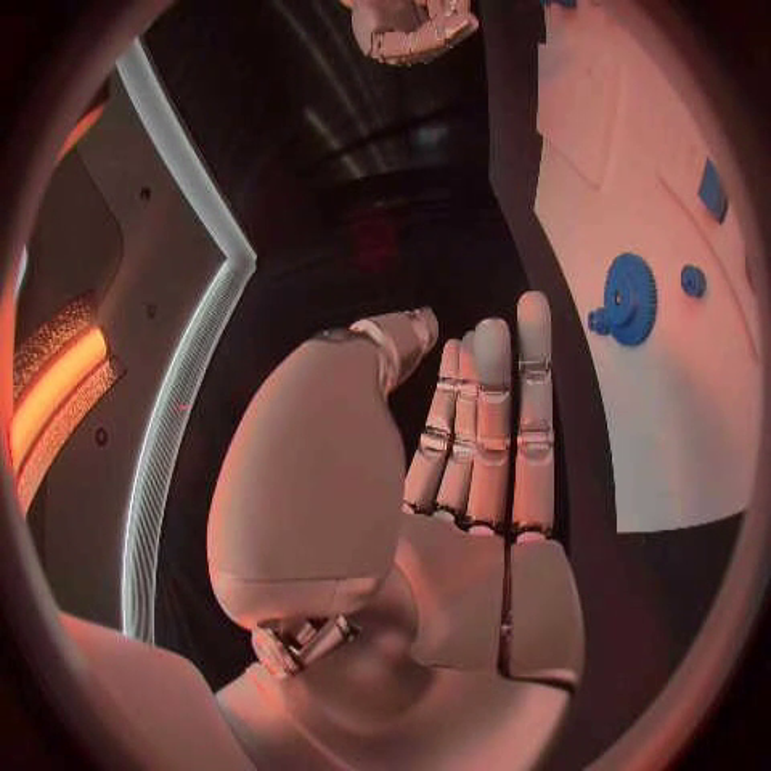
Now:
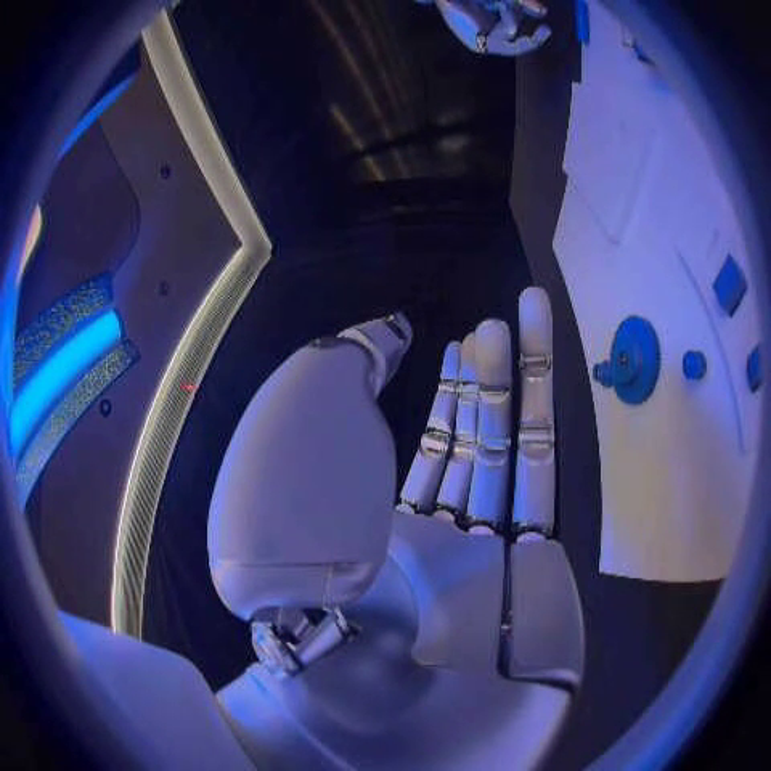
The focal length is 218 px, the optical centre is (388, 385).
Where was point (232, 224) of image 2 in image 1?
[215, 238]
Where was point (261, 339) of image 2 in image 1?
[250, 349]
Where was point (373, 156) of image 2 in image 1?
[350, 155]
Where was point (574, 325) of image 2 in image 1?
[564, 282]
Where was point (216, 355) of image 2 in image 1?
[207, 372]
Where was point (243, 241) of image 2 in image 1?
[227, 255]
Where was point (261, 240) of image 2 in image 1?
[245, 251]
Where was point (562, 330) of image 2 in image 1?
[553, 291]
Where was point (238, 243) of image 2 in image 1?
[223, 257]
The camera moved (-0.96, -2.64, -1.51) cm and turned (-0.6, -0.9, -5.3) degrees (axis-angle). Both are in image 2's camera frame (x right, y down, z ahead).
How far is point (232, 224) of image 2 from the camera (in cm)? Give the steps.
In image 1: (215, 238)
Lens distortion: too large to triangulate
Estimated depth ~ 93.7 cm
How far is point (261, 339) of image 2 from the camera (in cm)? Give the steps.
In image 1: (250, 349)
Lens distortion: too large to triangulate
Estimated depth ~ 84.1 cm
